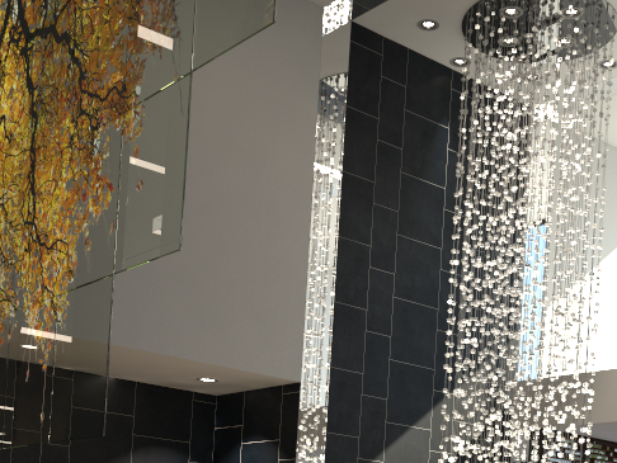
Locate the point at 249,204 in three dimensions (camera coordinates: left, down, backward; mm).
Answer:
(468, -188, -9205)

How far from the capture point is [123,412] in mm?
9542

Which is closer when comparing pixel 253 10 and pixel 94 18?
pixel 253 10

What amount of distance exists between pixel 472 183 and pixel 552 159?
1596mm

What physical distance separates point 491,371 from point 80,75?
6.01 m

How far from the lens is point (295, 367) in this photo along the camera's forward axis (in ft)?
30.0

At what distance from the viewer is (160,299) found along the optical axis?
28.0ft

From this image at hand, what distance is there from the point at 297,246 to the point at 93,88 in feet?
16.8

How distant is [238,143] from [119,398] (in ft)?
7.69

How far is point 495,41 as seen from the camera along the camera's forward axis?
408 inches

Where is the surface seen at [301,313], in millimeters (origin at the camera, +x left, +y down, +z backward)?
(61, 669, -9312)

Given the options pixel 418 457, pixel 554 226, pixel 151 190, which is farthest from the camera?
pixel 554 226

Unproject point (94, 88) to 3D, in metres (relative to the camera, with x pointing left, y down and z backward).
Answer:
(0.78, -0.49, -4.37)

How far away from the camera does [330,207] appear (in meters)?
9.72

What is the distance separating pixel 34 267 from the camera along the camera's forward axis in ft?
14.9

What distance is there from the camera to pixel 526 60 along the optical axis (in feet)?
31.8

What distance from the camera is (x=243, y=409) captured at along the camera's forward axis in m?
9.76

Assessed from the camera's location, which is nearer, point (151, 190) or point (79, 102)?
point (151, 190)

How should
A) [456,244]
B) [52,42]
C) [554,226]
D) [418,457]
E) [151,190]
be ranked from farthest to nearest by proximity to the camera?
[554,226]
[456,244]
[418,457]
[52,42]
[151,190]

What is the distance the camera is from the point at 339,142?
9924 millimetres

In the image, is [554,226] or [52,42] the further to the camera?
[554,226]

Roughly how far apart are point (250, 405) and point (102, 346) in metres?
5.85

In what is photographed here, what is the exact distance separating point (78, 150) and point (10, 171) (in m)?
0.66
